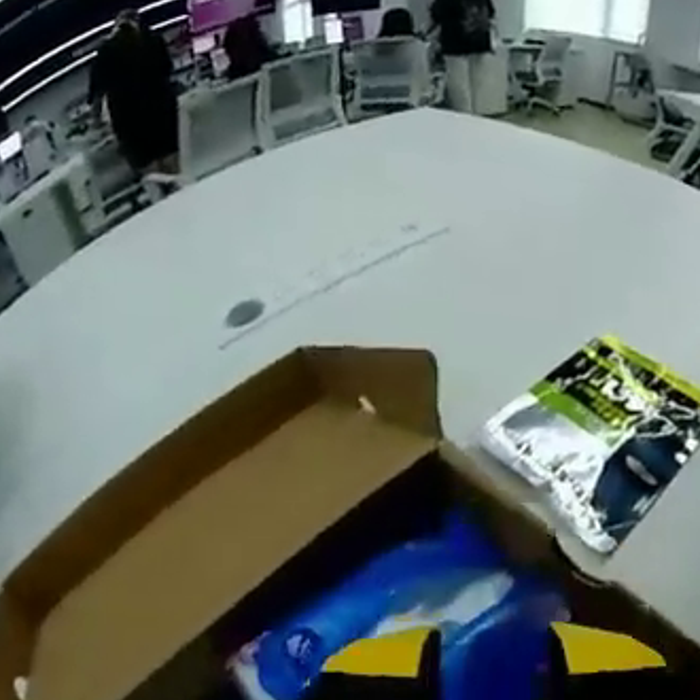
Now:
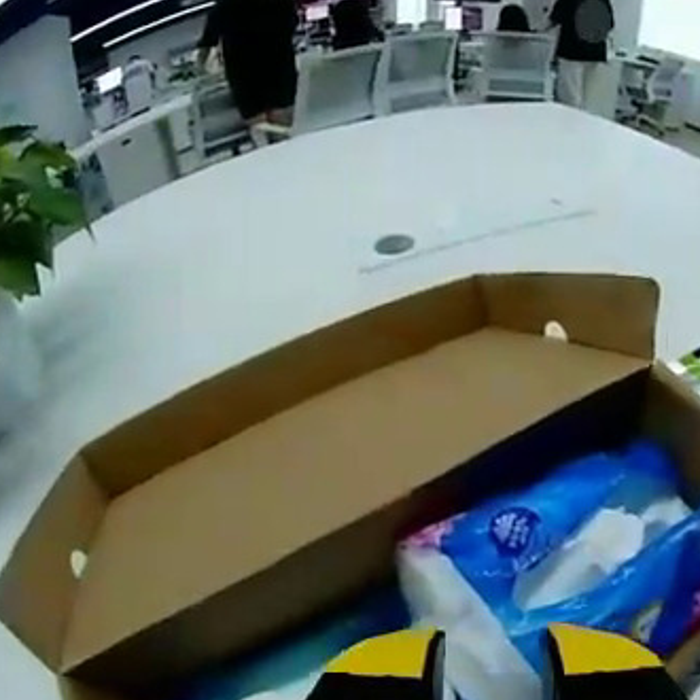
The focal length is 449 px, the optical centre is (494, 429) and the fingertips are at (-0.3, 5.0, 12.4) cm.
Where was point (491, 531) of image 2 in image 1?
[285, 652]
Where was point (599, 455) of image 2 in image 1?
[407, 544]
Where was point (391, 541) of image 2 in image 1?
[221, 659]
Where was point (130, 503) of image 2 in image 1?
[52, 625]
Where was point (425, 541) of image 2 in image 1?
[242, 660]
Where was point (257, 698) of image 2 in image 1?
out of view
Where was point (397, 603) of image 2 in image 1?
out of view
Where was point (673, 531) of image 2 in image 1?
[463, 633]
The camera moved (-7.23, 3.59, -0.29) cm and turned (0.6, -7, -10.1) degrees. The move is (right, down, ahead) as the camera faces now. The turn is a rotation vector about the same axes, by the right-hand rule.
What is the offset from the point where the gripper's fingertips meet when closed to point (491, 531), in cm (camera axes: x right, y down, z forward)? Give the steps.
Match in image 1: (285, 652)
Lens distortion: too large to triangulate
Depth ≈ 15.0 cm
Right of the camera = (x − centre x) × depth ÷ focal length = (491 − 494) × 15.0 ÷ 449 = -0.1 cm
Down from the camera = (y − centre y) × depth ÷ focal length = (531 − 429) × 15.0 ÷ 449 = 3.4 cm
From the fingertips = (right, down, depth) − fingertips = (-0.1, 3.4, 15.0) − (-0.3, 5.0, 12.4) = (0.2, -1.6, 2.6) cm
Between the fingers? no
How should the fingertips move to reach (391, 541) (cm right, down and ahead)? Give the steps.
Match in image 1: (221, 659)
Lens distortion: too large to triangulate
Depth ≈ 16.0 cm
Right of the camera ≈ -3.8 cm
Down from the camera ≈ 4.2 cm
From the fingertips = (right, down, depth) − fingertips = (-3.8, 4.2, 16.0) − (-0.3, 5.0, 12.4) = (-3.5, -0.8, 3.6) cm
Between the fingers? no
